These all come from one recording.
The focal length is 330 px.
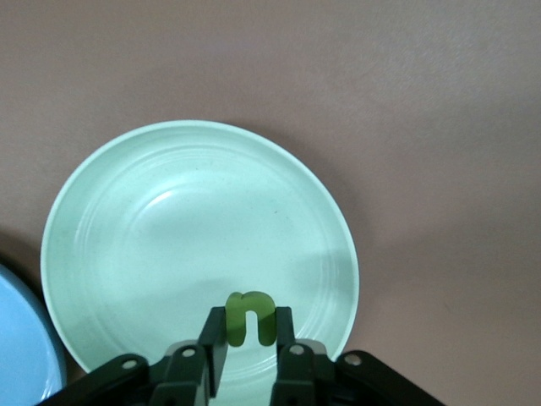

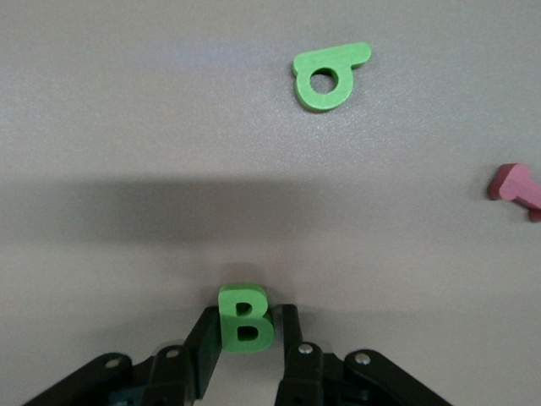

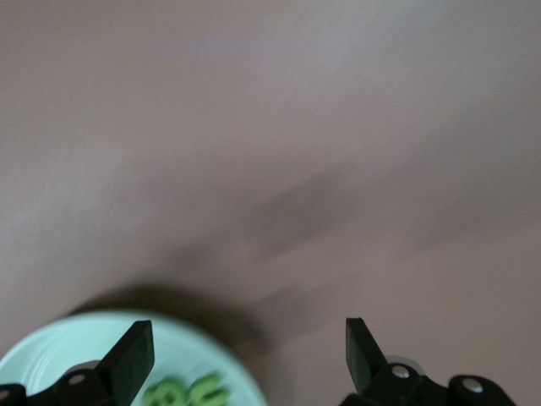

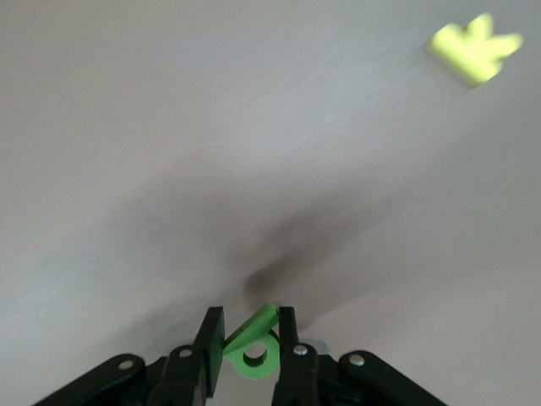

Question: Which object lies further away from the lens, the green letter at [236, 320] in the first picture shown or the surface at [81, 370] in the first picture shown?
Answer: The surface at [81, 370] in the first picture shown.

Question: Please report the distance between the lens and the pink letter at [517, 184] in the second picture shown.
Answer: 14.3 cm.

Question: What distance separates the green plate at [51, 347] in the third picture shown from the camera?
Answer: 22.6 cm.

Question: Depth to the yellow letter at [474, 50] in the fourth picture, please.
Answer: 15.0 cm.

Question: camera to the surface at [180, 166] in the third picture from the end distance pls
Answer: 14.4 cm.

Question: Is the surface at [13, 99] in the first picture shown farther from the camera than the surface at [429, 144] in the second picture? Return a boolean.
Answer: True

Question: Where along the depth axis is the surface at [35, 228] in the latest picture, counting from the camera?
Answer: 17.2 cm.

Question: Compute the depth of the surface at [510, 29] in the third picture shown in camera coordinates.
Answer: 18.7 cm.

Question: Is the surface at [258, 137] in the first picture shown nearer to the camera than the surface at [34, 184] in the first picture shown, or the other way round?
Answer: The surface at [258, 137] in the first picture shown.

